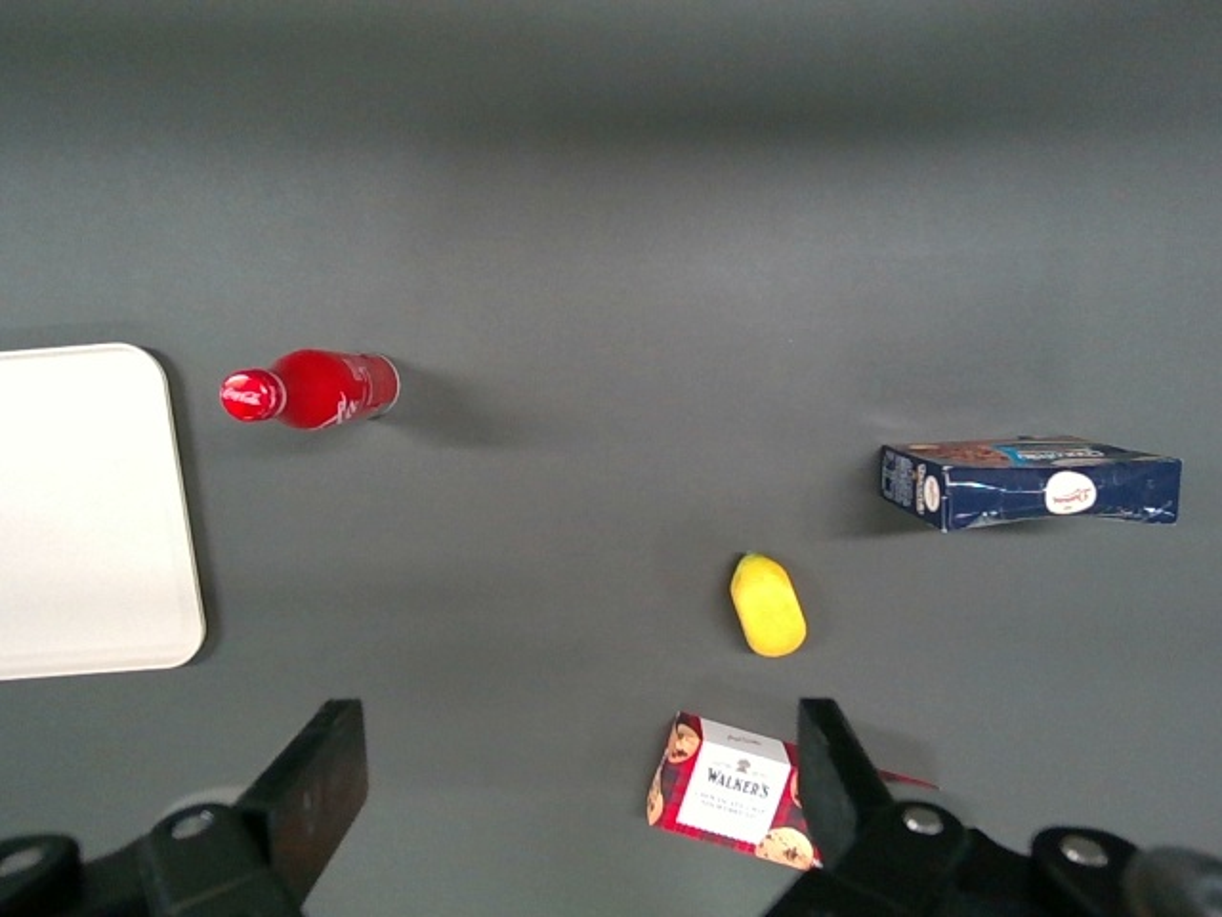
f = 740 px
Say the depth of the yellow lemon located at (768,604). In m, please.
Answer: That's 0.543 m.
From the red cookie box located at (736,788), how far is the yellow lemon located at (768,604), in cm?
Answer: The distance is about 15.1 cm.
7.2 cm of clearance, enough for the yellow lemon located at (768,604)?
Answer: Yes.
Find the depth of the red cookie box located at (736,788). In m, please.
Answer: 0.569 m, roughly.
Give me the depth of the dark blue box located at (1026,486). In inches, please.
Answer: The dark blue box located at (1026,486) sits about 17.5 in away.
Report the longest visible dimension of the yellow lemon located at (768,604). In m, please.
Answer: 0.080 m.
